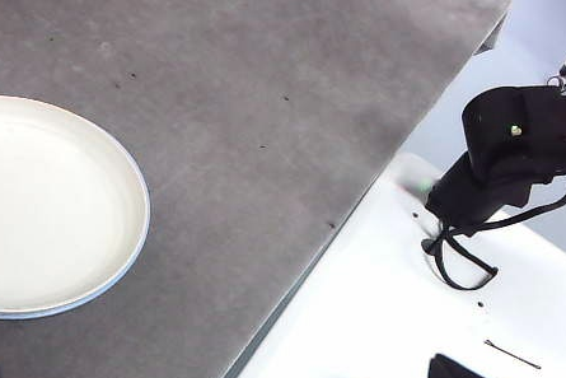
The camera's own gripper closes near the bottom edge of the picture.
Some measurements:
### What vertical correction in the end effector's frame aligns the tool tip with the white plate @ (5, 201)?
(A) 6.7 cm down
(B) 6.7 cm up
A

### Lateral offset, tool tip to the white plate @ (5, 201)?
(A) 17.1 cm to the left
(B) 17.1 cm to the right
A

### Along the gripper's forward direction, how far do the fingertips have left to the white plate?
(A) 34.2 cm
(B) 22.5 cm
A

